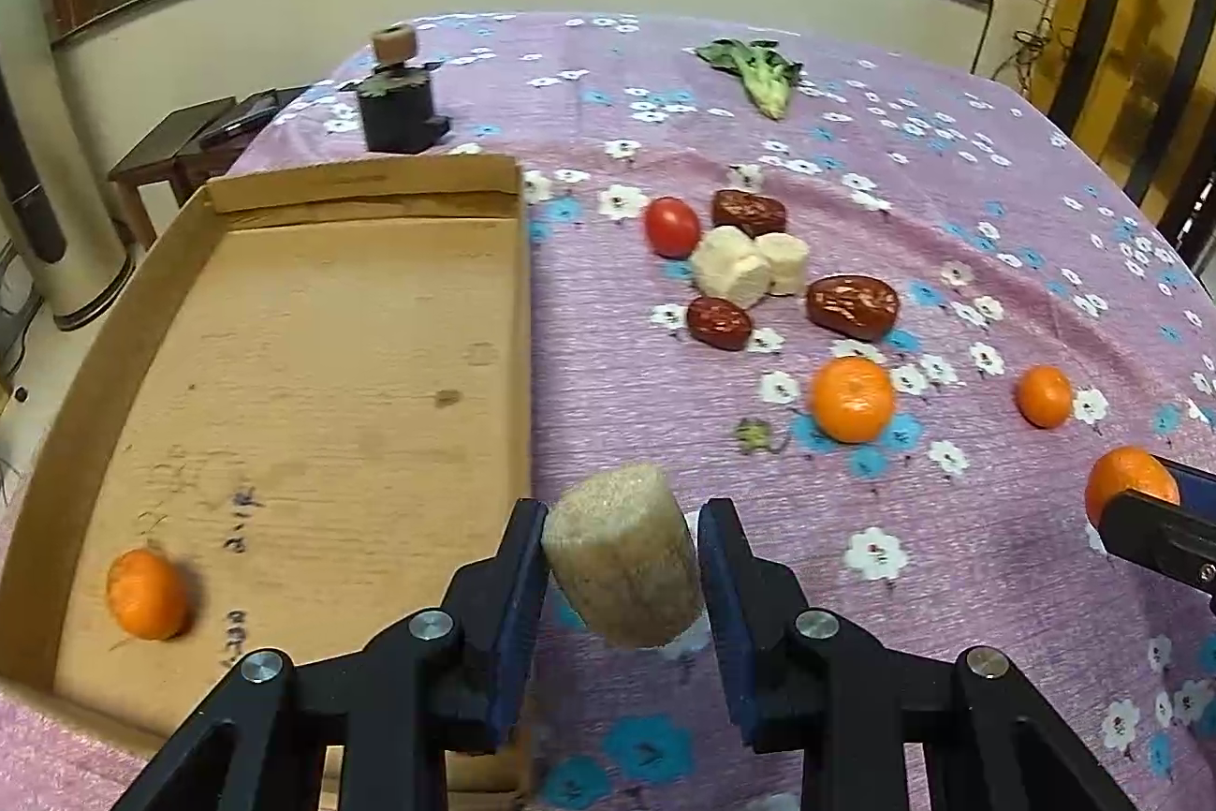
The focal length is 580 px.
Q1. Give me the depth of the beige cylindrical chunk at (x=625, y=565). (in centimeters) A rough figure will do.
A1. 11 cm.

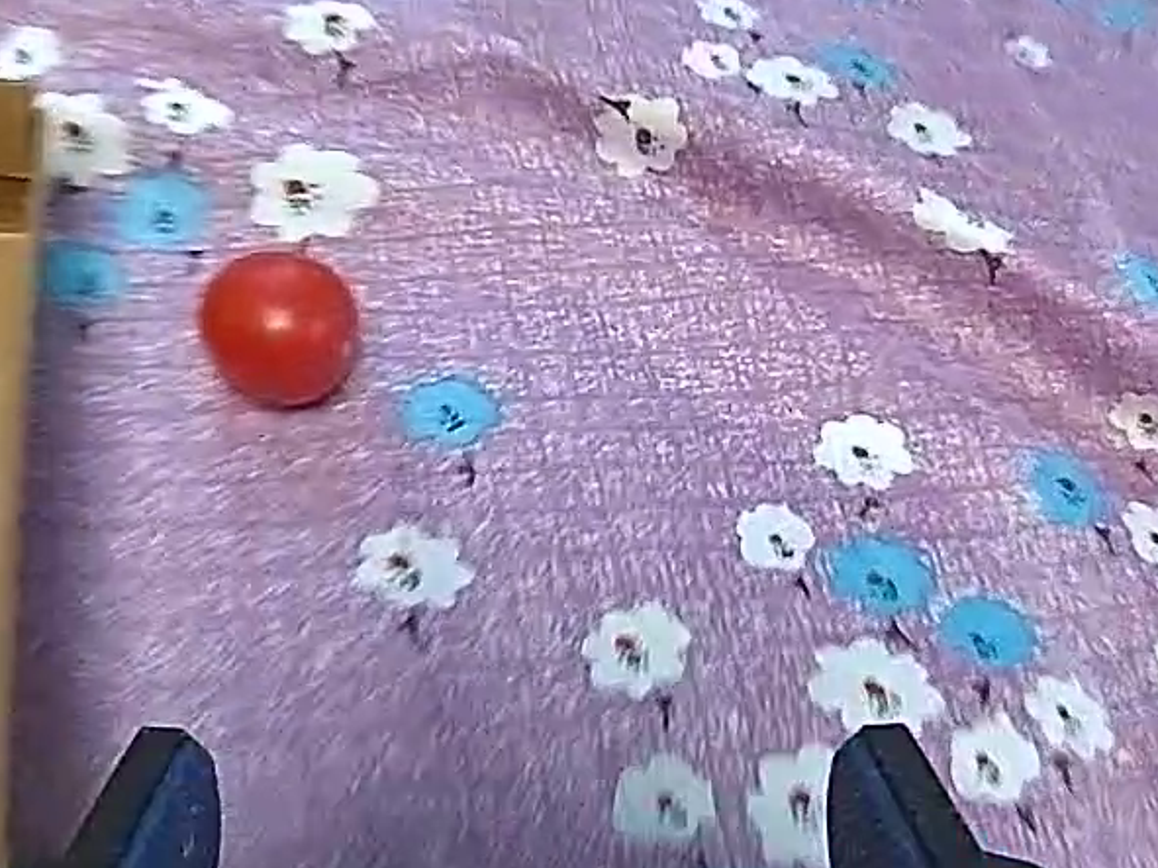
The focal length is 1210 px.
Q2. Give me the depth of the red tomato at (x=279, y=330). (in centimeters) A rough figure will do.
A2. 23 cm.

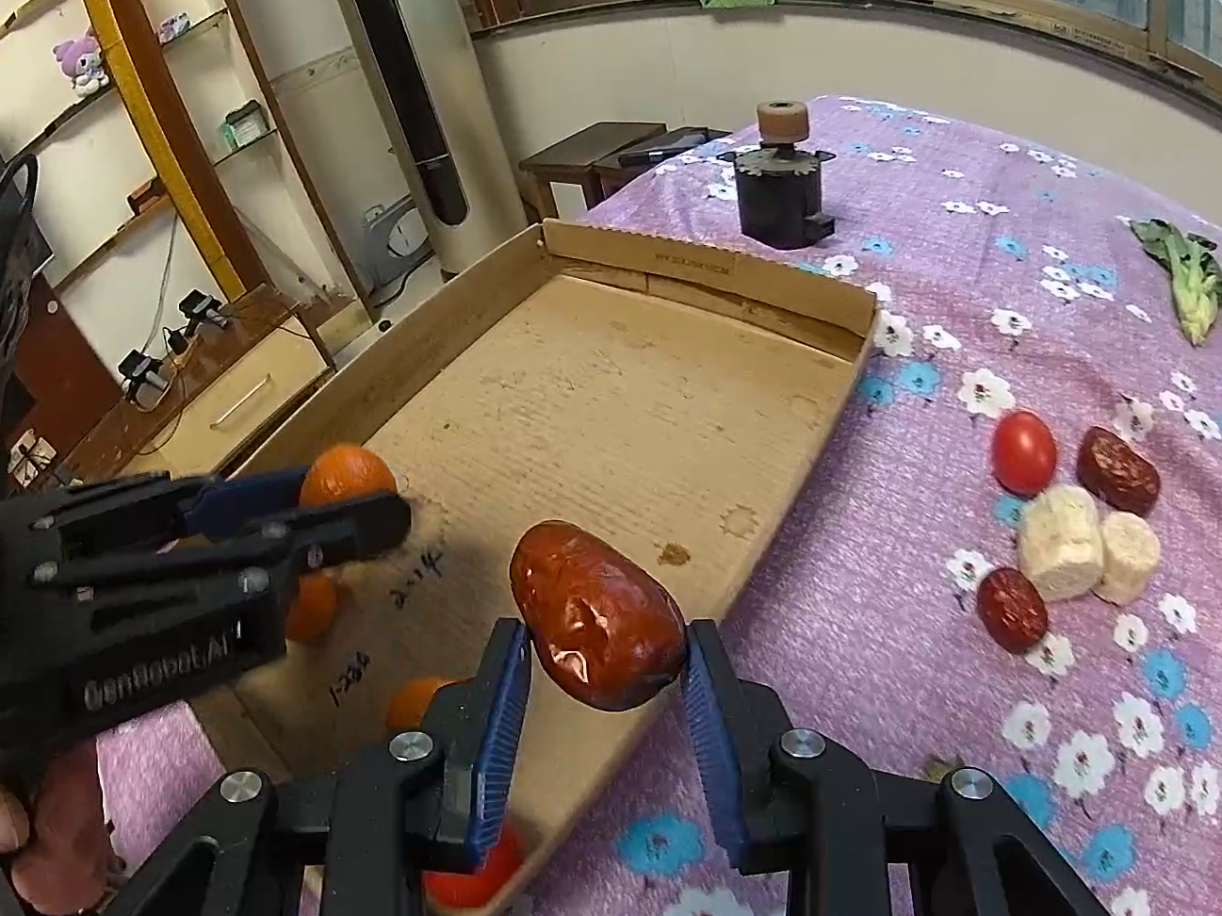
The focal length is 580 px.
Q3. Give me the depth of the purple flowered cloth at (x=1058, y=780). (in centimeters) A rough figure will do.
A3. 12 cm.

